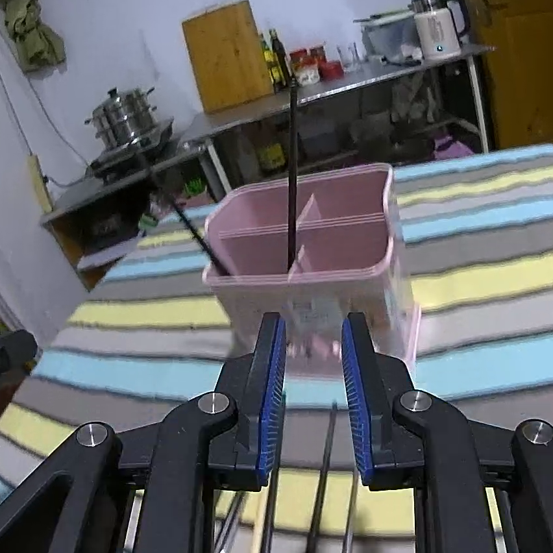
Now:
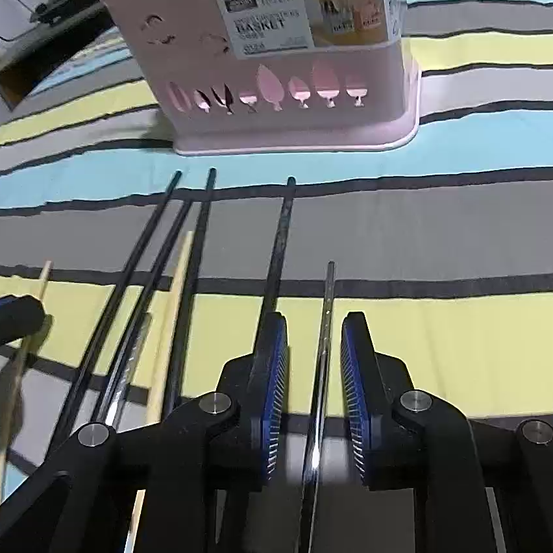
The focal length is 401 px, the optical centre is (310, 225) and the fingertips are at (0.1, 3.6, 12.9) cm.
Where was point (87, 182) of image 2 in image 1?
[187, 385]
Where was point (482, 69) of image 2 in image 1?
[463, 309]
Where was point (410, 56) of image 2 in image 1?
[412, 305]
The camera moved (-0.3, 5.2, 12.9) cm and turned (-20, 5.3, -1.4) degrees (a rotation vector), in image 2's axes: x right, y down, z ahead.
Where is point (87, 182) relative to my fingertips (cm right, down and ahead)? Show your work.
Same point in image 1: (187, 385)
Lens distortion: too large to triangulate
Estimated depth ≈ 23.7 cm
Right of the camera ≈ -14.9 cm
Down from the camera ≈ -2.9 cm
Offset = (right, down, depth) - fingertips = (-14.9, -2.9, 23.7) - (0.1, 3.6, 12.9) = (-15.0, -6.5, 10.8) cm
Would the fingertips close on that exact spot? no
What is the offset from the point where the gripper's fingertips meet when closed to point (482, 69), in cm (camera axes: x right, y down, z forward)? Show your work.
Same point in image 1: (463, 309)
Lens distortion: too large to triangulate
Estimated depth ≈ 21.4 cm
Right of the camera ≈ 10.5 cm
Down from the camera ≈ -9.5 cm
Offset = (right, down, depth) - fingertips = (10.5, -9.5, 21.4) - (0.1, 3.6, 12.9) = (10.4, -13.1, 8.5) cm
Would the fingertips close on that exact spot? no
